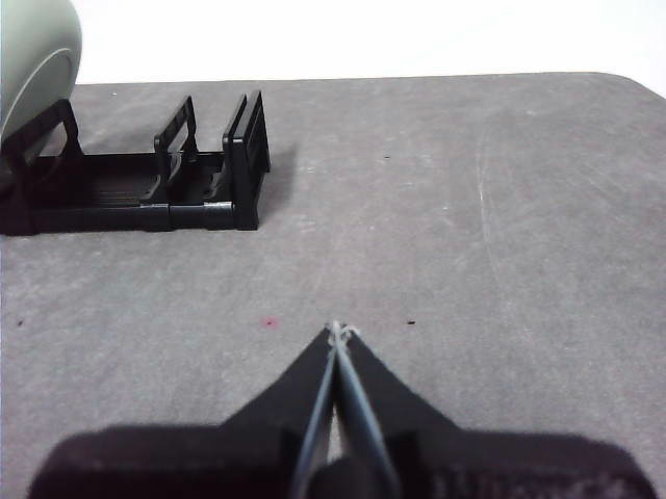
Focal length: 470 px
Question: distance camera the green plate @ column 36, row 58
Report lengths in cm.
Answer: Approximately 33.5 centimetres.

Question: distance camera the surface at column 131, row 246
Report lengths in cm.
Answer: Approximately 36.6 centimetres.

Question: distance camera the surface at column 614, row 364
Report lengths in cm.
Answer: Approximately 26.2 centimetres.

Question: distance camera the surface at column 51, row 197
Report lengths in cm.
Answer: Approximately 41.3 centimetres.

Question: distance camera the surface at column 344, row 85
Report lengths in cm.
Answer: Approximately 68.9 centimetres.

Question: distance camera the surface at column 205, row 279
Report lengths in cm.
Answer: Approximately 33.2 centimetres.

